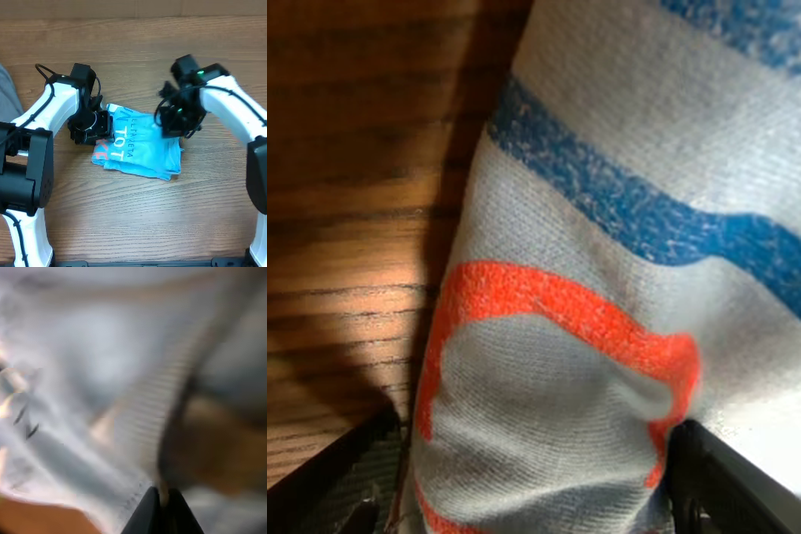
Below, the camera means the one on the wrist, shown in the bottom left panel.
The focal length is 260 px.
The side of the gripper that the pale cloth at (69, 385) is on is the left.
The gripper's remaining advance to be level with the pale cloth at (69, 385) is 8.4 centimetres.
